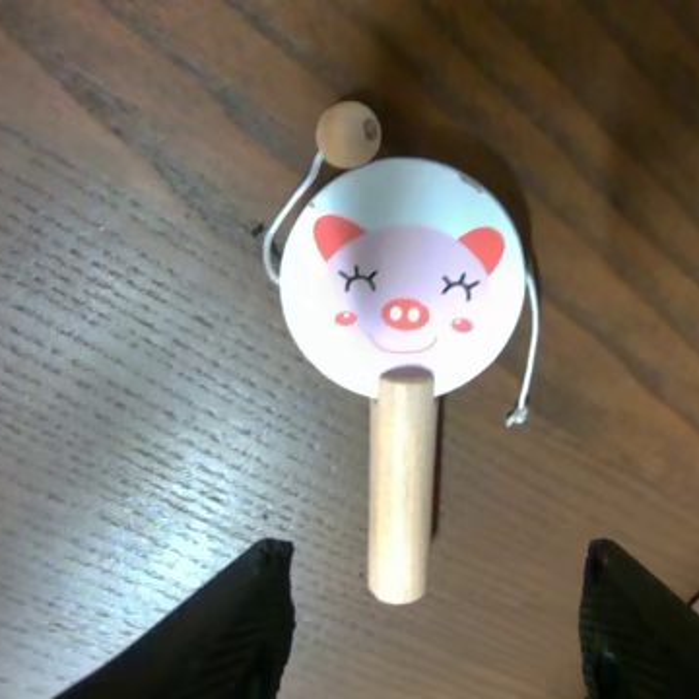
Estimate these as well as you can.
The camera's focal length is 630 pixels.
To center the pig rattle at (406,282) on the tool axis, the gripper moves 0.3 cm to the left and 2.8 cm up.
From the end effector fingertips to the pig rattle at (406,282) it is 5.8 cm.
